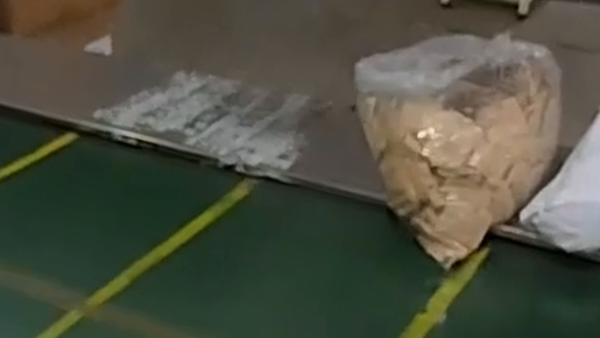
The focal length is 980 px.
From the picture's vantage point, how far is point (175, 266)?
1.583 meters

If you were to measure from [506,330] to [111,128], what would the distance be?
27.65 inches

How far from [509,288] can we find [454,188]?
15.6 centimetres

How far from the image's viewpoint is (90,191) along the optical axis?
1.473 m

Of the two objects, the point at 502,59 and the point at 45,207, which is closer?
the point at 502,59

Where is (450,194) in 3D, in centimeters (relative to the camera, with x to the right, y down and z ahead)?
(18.7, 3.1, 121.6)

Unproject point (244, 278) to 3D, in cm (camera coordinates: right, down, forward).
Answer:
(-8.9, 17.8, 158.3)

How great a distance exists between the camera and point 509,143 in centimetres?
122.4

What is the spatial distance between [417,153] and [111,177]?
1.670 feet

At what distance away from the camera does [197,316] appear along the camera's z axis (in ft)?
5.191

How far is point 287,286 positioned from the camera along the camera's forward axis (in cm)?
156.5

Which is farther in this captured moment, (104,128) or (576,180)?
(104,128)

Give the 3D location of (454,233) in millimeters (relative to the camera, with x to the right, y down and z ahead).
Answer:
(193, 81, 1218)

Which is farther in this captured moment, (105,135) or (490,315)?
(105,135)

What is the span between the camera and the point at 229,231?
5.195 ft

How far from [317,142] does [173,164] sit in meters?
0.248

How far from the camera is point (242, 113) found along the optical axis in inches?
62.58

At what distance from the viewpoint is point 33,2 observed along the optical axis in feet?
9.181

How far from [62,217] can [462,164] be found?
62.0cm

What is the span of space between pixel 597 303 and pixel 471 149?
25.0 cm

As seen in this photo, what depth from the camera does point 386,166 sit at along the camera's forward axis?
1.249m
